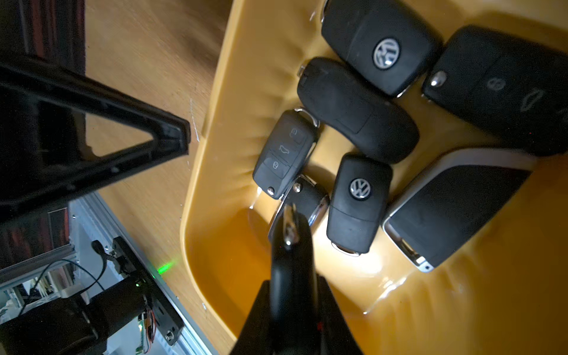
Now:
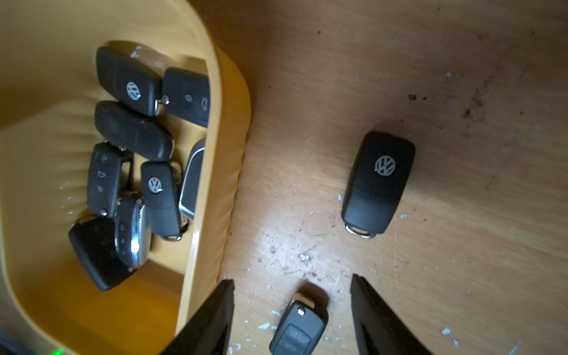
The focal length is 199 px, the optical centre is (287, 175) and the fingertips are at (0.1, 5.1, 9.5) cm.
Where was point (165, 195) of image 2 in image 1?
[367, 205]
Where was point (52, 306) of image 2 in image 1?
[210, 270]
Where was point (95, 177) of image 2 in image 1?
[275, 151]
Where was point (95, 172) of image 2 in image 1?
[277, 144]
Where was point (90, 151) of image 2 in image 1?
[275, 118]
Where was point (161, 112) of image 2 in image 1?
[408, 93]
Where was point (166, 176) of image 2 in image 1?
[381, 183]
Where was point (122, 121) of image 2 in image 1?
[350, 94]
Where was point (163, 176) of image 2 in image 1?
[376, 182]
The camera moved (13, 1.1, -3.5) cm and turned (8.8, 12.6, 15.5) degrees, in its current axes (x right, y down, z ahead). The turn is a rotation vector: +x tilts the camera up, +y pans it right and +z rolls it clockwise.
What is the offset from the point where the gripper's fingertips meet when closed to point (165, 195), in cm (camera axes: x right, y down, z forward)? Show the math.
In image 1: (367, 205)
Lens distortion: small
Without the rotation = (367, 205) rotated by (-8.8, -12.6, -15.5) degrees = (330, 218)
Parallax in x = 330 − 165 = 165 px
Pixels from centre = 330 − 287 = 43 px
Depth = (focal length × move right − pixels from centre × move ahead) ÷ parallax = (199 × 13 − 43 × (-3.5)) ÷ 165 = (2587 − (-150.5)) ÷ 165 = 2737.5 ÷ 165 = 16.6 cm
Right of the camera ≈ -10.2 cm
Down from the camera ≈ 1.5 cm
From the fingertips = (right, down, depth) − fingertips = (-10.2, 1.5, 16.6) − (0.1, 5.1, 9.5) = (-10.3, -3.6, 7.1) cm
Is that point where the fingertips would close? no
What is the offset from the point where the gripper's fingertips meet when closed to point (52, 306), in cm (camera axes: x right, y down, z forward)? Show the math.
In image 1: (210, 270)
Lens distortion: small
Without the rotation = (210, 270) rotated by (-8.8, -12.6, -15.5) degrees = (184, 353)
Parallax in x = 184 − 52 = 132 px
Pixels from centre = 184 − 287 = -103 px
Depth = (focal length × move right − pixels from centre × move ahead) ÷ parallax = (199 × 13 − (-103) × (-3.5)) ÷ 132 = (2587 − 360.5) ÷ 132 = 2226.5 ÷ 132 = 16.9 cm
Right of the camera ≈ -20.0 cm
Down from the camera ≈ 10.3 cm
From the fingertips = (right, down, depth) − fingertips = (-20.0, 10.3, 16.9) − (0.1, 5.1, 9.5) = (-20.1, 5.2, 7.4) cm
Is that point where the fingertips would close? no
